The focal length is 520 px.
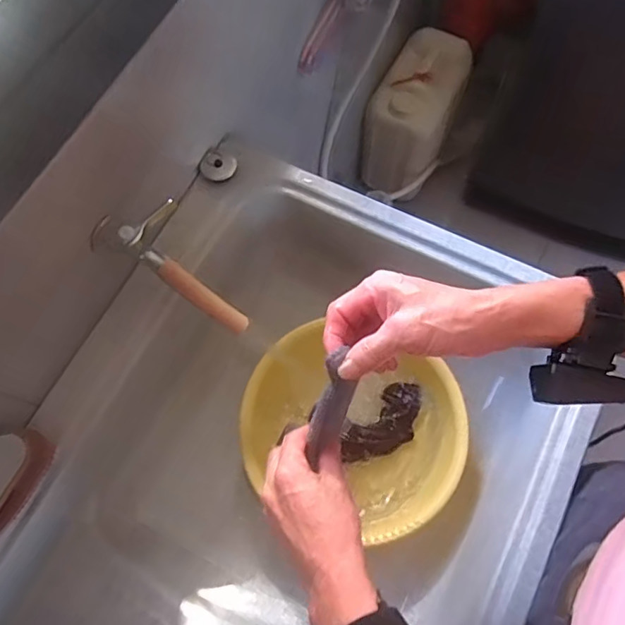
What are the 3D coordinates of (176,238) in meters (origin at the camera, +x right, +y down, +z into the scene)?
(-0.175, -0.095, 0.675)

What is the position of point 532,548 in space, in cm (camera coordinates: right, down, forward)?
(22.1, 23.7, 52.7)

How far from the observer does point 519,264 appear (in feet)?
2.05

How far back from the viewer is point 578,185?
128.6cm

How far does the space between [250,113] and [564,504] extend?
0.99 metres

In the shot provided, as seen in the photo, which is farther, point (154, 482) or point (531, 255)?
point (531, 255)

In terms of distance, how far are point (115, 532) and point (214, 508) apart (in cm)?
14.0

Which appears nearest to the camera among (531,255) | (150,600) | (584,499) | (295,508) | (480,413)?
(295,508)

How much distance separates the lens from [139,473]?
0.71 m

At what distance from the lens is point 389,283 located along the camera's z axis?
15.71 inches

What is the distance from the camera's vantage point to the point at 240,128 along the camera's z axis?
121.0 centimetres

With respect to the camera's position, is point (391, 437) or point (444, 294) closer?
point (444, 294)

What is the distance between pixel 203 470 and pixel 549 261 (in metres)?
1.24

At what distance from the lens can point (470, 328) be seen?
0.38 meters

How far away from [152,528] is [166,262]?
1.157 ft

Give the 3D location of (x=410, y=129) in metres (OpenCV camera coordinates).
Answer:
(0.236, -0.439, 1.259)

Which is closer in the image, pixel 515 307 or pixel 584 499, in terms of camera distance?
pixel 515 307

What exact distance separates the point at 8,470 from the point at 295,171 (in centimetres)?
47.3

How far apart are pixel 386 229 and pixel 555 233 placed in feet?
3.08

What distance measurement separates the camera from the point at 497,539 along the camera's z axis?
0.57 metres

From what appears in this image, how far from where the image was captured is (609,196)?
1.25 meters

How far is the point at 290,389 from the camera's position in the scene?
28.11 inches

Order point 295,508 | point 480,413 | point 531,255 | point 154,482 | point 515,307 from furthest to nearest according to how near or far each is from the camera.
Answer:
point 531,255 → point 480,413 → point 154,482 → point 295,508 → point 515,307
